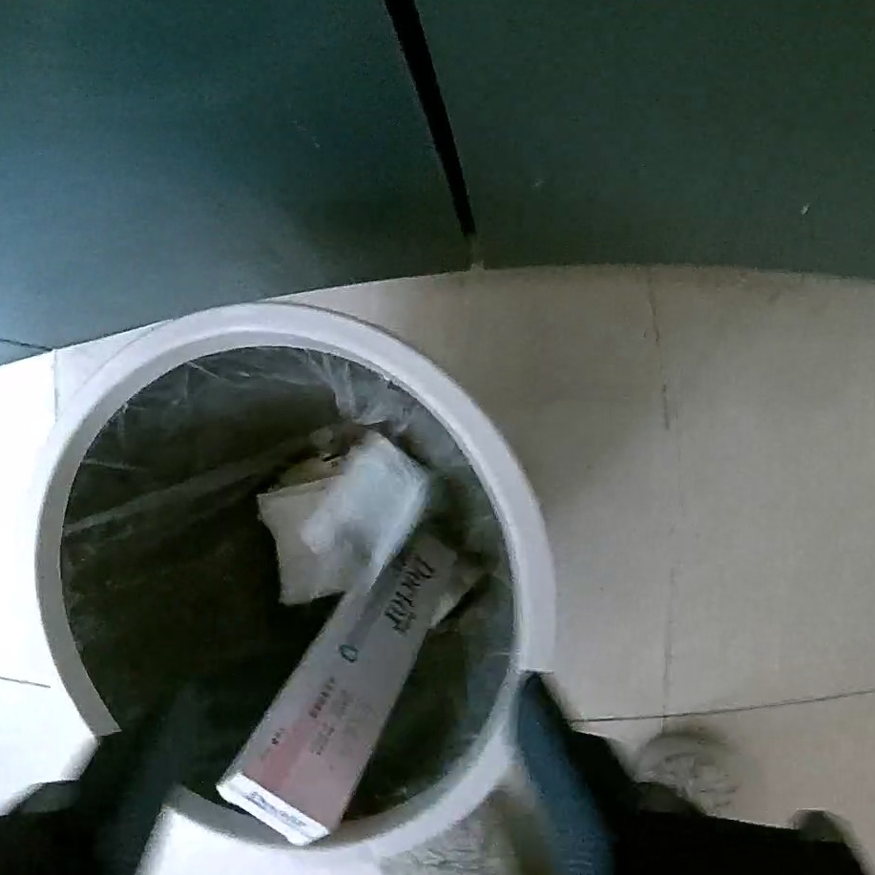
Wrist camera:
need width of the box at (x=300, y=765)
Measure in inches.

Looks like 2.1 in.

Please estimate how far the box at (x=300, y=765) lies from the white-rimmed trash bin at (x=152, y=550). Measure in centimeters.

Approximately 17.0 cm.

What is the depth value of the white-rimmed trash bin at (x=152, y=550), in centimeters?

Roughly 35.3 cm from the viewpoint.

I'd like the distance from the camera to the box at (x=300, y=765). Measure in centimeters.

That's 25.3 cm.

